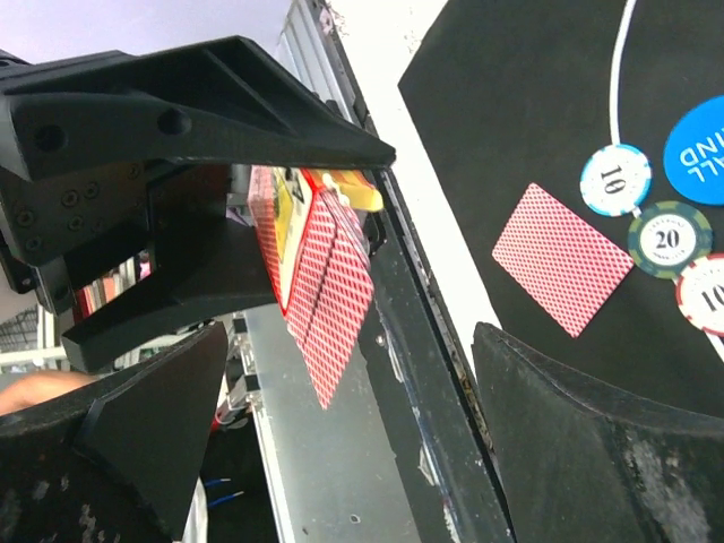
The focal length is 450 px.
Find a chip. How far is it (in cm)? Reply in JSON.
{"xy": [670, 234], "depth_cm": 22.7}
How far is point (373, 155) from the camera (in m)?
0.166
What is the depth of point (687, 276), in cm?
22.0
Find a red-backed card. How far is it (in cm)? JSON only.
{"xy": [567, 265], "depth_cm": 28.0}
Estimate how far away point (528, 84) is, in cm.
29.7
